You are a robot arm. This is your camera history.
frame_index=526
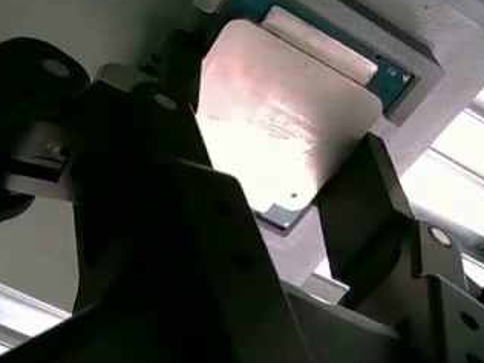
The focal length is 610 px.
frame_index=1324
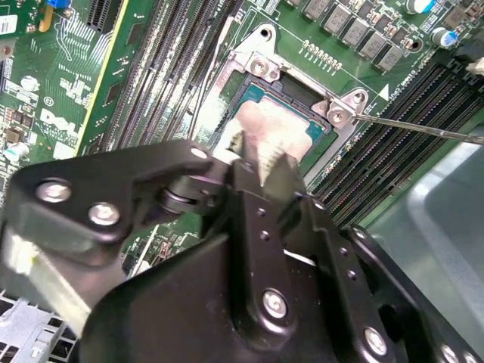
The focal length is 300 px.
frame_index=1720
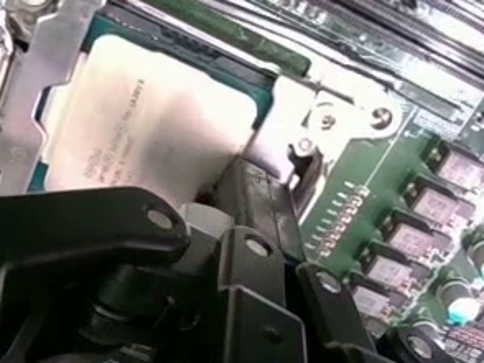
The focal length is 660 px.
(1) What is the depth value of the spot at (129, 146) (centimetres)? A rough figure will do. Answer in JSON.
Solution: {"value_cm": 15}
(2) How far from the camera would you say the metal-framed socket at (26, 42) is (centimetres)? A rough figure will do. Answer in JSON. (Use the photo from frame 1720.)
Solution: {"value_cm": 14}
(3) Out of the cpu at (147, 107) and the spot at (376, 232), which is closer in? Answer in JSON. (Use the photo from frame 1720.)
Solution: {"value": "cpu at (147, 107)"}
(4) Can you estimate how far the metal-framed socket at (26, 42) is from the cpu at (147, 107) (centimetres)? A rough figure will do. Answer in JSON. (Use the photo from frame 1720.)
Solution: {"value_cm": 3}
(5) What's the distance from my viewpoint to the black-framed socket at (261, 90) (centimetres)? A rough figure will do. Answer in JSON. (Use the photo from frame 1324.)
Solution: {"value_cm": 15}
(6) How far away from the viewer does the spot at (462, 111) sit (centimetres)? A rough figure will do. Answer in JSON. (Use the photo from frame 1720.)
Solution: {"value_cm": 16}
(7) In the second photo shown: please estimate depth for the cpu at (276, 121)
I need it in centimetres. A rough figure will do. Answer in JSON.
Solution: {"value_cm": 15}
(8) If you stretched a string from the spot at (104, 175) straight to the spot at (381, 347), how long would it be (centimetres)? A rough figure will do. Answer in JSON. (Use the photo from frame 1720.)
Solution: {"value_cm": 7}
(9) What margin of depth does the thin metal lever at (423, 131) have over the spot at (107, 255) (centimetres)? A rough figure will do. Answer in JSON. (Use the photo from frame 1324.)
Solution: {"value_cm": 5}
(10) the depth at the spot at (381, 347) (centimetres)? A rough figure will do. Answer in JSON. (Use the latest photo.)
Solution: {"value_cm": 12}
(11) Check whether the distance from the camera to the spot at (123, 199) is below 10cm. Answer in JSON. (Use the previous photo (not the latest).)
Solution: {"value": true}
